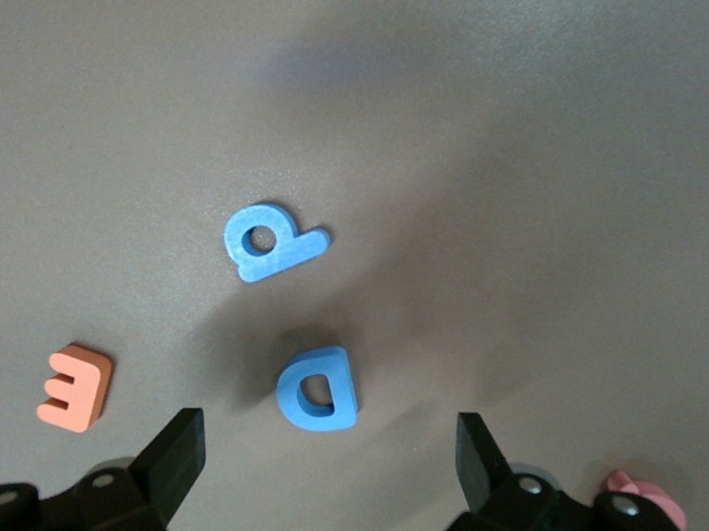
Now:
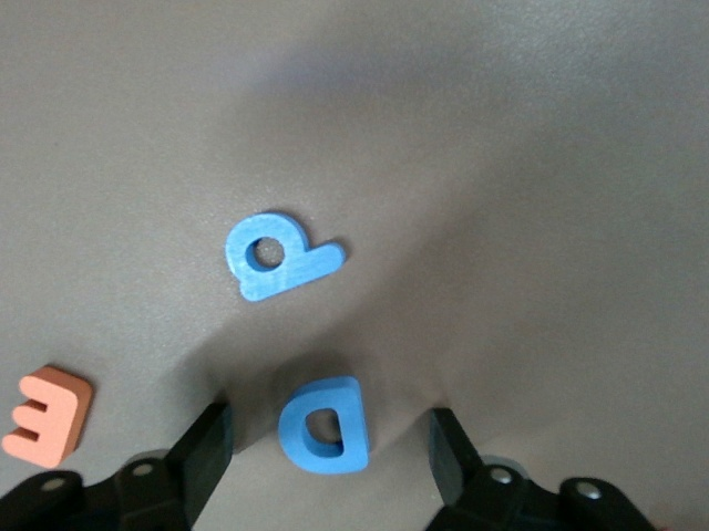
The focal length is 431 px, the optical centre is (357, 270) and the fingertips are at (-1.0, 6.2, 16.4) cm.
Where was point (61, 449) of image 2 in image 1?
[88, 416]
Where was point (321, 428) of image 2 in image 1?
[314, 392]
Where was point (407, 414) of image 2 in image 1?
[391, 377]
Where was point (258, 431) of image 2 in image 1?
[259, 395]
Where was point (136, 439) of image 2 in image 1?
[153, 406]
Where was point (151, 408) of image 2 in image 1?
[164, 379]
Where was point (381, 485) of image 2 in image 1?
[369, 440]
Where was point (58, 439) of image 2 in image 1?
[85, 407]
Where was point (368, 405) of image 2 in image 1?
[355, 371]
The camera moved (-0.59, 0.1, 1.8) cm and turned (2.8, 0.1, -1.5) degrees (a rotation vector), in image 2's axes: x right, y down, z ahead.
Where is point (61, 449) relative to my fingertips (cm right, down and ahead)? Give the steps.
Match in image 1: (88, 416)
Lens distortion: small
Corrected for the turn = (88, 416) rotated by (-2.8, -0.1, 1.5) degrees = (78, 433)
Parallax in x = 78 - 61 = 17 px
Pixels from centre = 78 - 357 = -279 px
Depth = (focal length × move right - pixels from centre × move ahead) / parallax = (431 × (-0.59) - (-279) × 1.8) / 17 = (-254.29 - (-502.2)) / 17 = 247.91 / 17 = 14.6 cm
Right of the camera ≈ -10.2 cm
Down from the camera ≈ 6.2 cm
Offset = (right, down, depth) - fingertips = (-10.2, 6.2, 14.6) - (-1.0, 6.2, 16.4) = (-9.2, 0.0, -1.8) cm
Between the fingers? no
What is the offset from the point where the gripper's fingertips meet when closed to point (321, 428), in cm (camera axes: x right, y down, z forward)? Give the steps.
Match in image 1: (314, 392)
Lens distortion: small
Corrected for the turn = (314, 392) rotated by (-2.8, -0.1, 1.5) degrees = (309, 414)
Parallax in y = 414 - 428 = -14 px
Pixels from centre = 414 - 270 = 144 px
Depth = (focal length × move down - pixels from centre × move ahead) / parallax = (431 × 0.1 - 144 × 1.8) / (-14) = (43.1 - 259.2) / (-14) = -216.1 / (-14) = 15.4 cm
Right of the camera = (x - centre x) × depth / focal length = (321 - 357) × 15.4 / 431 = -1.3 cm
Down from the camera = (y - centre y) × depth / focal length = (428 - 270) × 15.4 / 431 = 5.6 cm
Offset = (right, down, depth) - fingertips = (-1.3, 5.6, 15.4) - (-1.0, 6.2, 16.4) = (-0.3, -0.6, -1.0) cm
Between the fingers? yes
